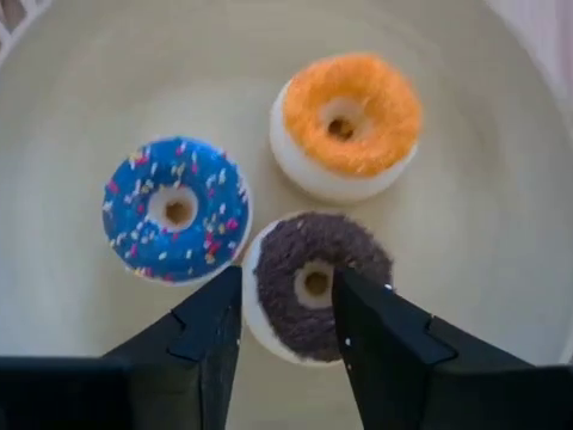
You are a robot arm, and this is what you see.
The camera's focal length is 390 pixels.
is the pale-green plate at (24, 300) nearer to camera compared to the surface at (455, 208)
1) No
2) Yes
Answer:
2
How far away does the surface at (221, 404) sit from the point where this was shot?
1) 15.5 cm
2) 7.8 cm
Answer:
2
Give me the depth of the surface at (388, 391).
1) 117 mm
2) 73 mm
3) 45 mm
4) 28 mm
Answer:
2
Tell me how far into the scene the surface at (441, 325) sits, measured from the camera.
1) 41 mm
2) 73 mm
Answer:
2
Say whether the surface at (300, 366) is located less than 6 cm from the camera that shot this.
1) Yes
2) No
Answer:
2
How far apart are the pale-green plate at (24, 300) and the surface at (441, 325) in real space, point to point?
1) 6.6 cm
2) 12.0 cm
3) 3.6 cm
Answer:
2
